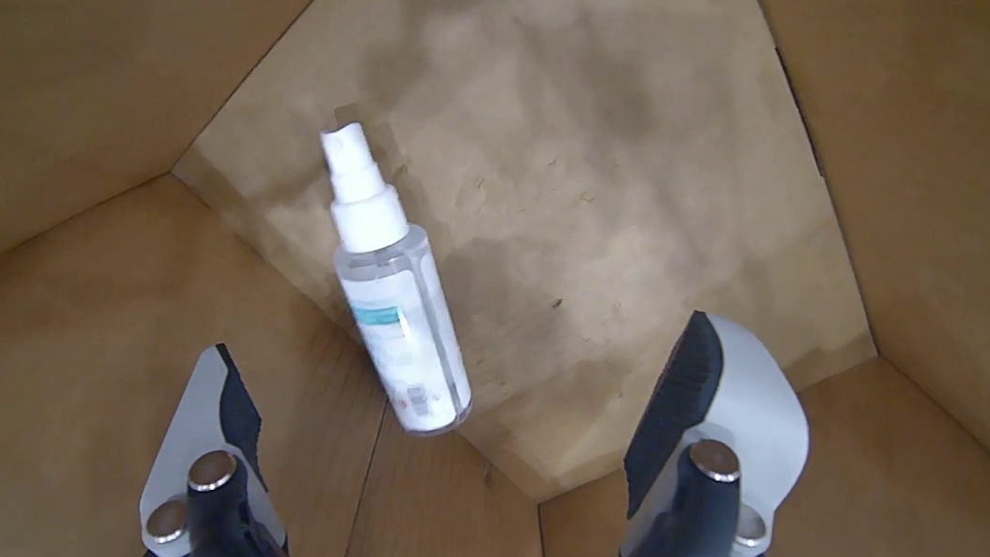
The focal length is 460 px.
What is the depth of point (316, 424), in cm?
18.7
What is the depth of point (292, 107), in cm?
18.0
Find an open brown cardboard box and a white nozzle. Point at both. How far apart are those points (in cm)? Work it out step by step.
Open brown cardboard box: pixel (77, 40), depth: about 7.8 cm
White nozzle: pixel (369, 215), depth: about 17.3 cm
Difference across the image: about 3.7 cm
Depth difference = 17.3 - 7.8 = 9.5 cm
Straight-line distance = sqrt(difference across the image^2 + depth difference^2) = sqrt(3.7^2 + 9.5^2) = 10.2 cm
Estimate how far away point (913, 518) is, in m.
0.177
